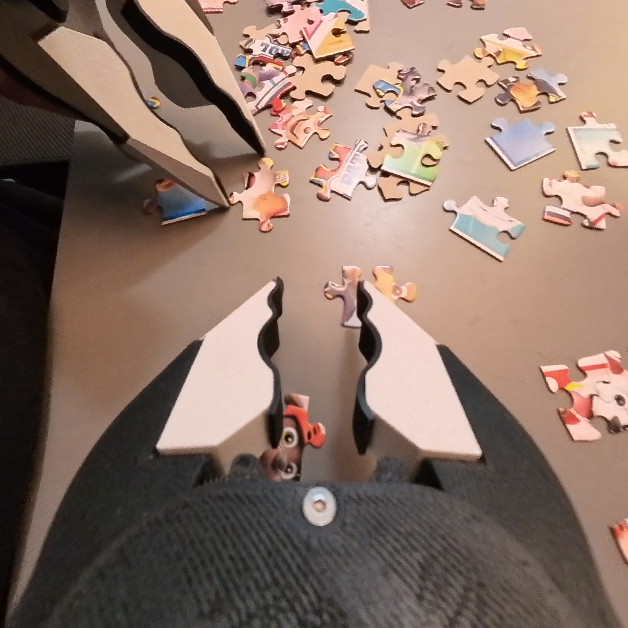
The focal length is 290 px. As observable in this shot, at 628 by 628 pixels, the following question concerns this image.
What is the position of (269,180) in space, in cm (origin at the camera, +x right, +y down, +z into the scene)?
(-3.2, -9.5, 20.3)

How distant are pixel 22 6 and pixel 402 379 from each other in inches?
7.82

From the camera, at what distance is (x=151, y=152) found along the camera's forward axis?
152 mm

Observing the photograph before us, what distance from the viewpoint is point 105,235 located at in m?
0.197

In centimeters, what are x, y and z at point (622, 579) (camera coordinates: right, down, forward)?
(14.3, 12.3, 13.3)

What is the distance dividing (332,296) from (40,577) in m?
0.151

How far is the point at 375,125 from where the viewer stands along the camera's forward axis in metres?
0.213

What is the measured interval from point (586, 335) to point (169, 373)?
0.706ft

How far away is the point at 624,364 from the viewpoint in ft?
0.521

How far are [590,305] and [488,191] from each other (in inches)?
3.73

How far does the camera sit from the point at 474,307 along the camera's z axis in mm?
171

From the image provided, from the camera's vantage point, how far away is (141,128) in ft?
0.479

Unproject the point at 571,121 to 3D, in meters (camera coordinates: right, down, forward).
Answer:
(0.191, -0.143, 0.204)

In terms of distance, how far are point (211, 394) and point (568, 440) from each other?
0.600 feet

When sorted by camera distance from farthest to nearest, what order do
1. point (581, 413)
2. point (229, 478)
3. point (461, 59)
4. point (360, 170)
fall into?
1. point (461, 59)
2. point (360, 170)
3. point (581, 413)
4. point (229, 478)

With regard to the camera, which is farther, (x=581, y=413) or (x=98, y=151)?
(x=98, y=151)

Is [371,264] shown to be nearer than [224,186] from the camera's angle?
Yes

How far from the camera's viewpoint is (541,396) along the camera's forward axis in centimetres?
15.6

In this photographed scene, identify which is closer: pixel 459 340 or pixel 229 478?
pixel 229 478

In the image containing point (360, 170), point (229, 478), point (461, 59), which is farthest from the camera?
point (461, 59)

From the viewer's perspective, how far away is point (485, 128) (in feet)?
0.679

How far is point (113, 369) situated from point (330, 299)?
13.5 centimetres

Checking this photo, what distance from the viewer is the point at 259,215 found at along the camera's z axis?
0.642ft
